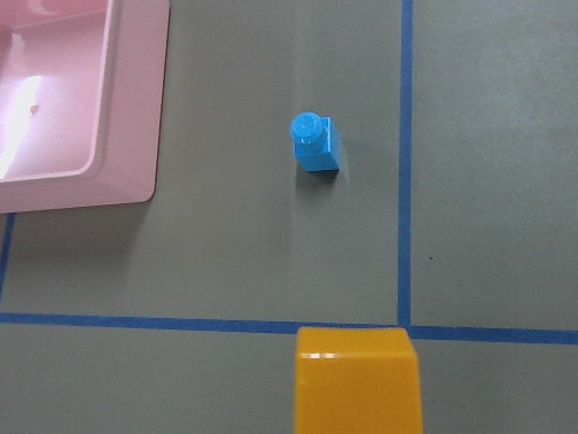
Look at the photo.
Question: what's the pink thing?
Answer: a plastic bin or tray

Question: The surface at x=274, y=161 is how far from the camera? (in millimeters)
Answer: 474

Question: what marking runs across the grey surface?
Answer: straight blue lines

Question: Could you estimate how far the spot near x=357, y=409 is from the camera? (in millimeters)
Answer: 130

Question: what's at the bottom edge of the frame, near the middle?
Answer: It's a plain orange-yellow block-shaped piece, possibly part of the gripper.

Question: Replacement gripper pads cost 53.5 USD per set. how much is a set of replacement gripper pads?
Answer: 53.5 USD

